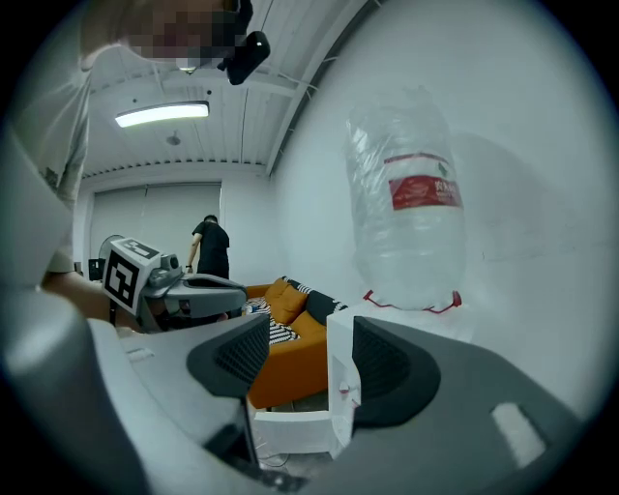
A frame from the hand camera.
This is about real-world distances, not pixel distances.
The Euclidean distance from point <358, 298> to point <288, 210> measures 1.6 metres.
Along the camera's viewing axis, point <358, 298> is 0.8 metres out.
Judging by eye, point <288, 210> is 2.0 metres from the camera.
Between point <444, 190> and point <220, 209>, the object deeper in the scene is point <220, 209>.
